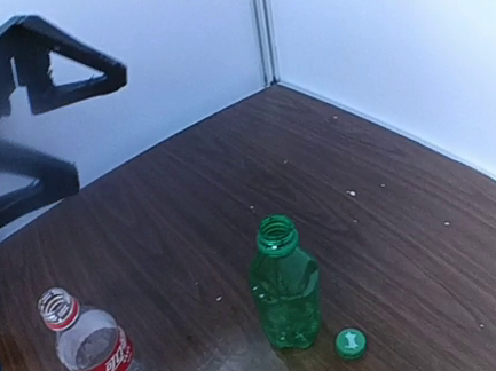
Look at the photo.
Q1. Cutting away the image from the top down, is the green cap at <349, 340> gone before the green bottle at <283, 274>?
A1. No.

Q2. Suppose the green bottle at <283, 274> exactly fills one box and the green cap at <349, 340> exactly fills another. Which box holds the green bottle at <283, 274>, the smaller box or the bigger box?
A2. The bigger box.

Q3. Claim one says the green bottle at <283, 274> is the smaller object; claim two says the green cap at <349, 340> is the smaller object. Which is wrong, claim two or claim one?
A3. Claim one.

